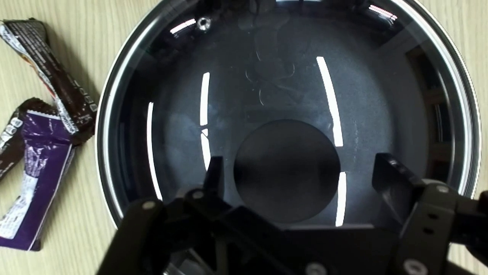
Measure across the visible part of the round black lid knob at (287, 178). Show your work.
True size ≈ 5.5 cm
Edges: (287, 119), (287, 223)
Size in the image = 223 − 119 = 104 px
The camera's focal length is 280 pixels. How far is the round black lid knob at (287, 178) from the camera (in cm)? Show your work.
Distance = focal length × true size ÷ size in the image = 280 × 5.5 ÷ 104 = 14.8 cm
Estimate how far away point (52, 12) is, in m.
0.27
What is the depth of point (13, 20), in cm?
24.9
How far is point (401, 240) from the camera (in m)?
0.08
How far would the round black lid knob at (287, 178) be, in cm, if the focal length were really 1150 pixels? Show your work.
Distance = focal length × true size ÷ size in the image = 1150 × 5.5 ÷ 104 = 60.8 cm
